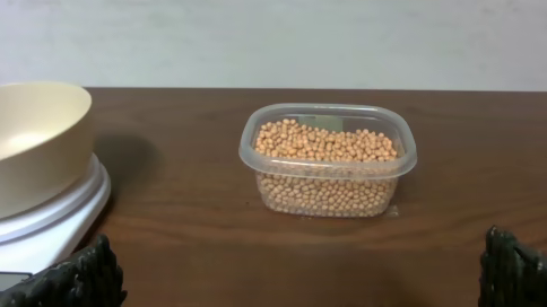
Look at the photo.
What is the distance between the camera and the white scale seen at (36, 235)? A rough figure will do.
Around 0.32m
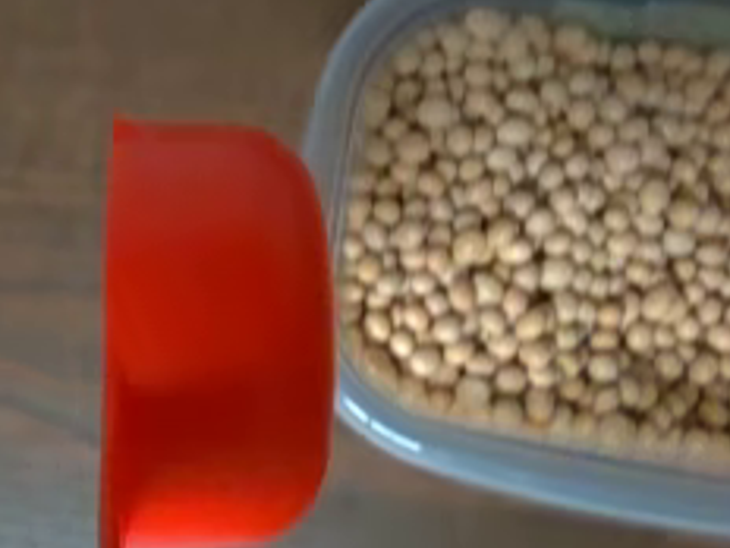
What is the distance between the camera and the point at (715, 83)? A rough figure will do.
Around 0.26m
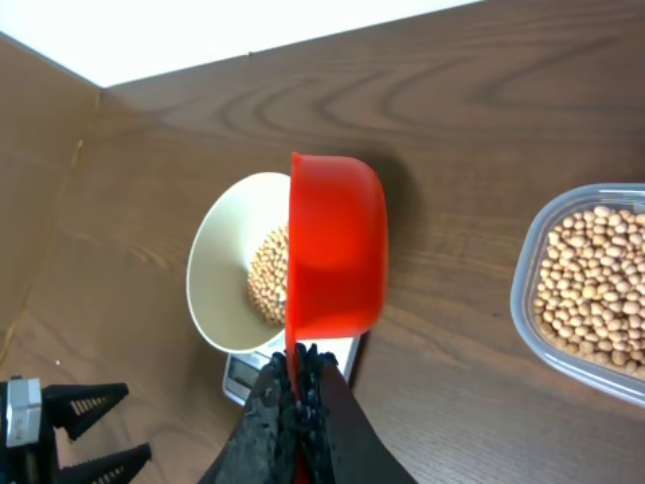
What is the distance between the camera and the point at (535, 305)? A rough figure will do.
Around 0.29m
